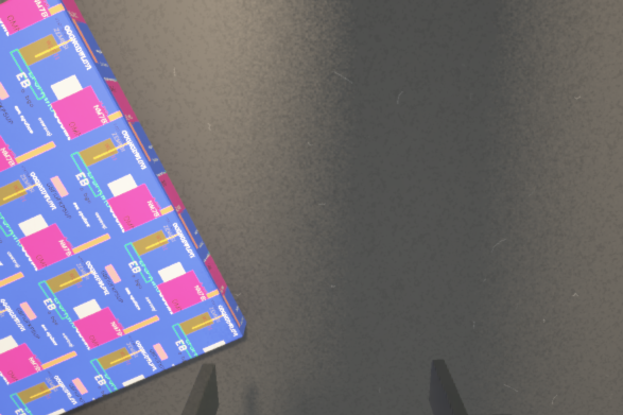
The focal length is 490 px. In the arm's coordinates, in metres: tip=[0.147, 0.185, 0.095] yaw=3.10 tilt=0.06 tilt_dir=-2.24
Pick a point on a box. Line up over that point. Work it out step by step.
Box: pixel (88, 230)
Where the gripper would land: (315, 265)
Error right in the picture ≈ -0.118 m
Error up in the picture ≈ 0.028 m
Picture right, in the arm's axes = (cos(yaw), sin(yaw)) = (cos(3.10), sin(3.10)) = (-0.999, 0.042)
Picture up, in the arm's axes = (-sin(yaw), cos(yaw)) = (-0.042, -0.999)
Move = error right × picture right + error up × picture up = -0.118 × (-0.999, 0.042) + 0.028 × (-0.042, -0.999) = (0.117, -0.033) m
Goal = tip + move = (0.147, 0.185) + (0.117, -0.033) = (0.264, 0.152) m
Distance to move = √(0.117² + (-0.033)²) = 0.122 m
Lined up before moving (within 0.02 m)? 0.122 ≥ 0.02, so no
